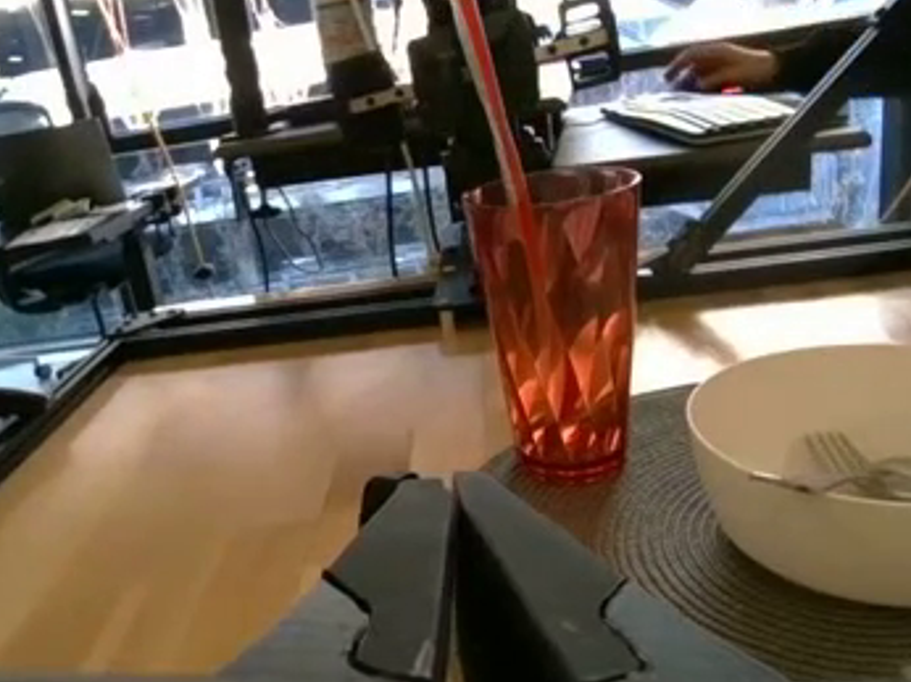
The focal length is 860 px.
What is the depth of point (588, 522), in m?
0.437
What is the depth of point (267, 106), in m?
1.205
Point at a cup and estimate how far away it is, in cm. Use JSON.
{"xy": [554, 259], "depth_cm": 42.7}
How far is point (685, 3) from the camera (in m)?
3.154
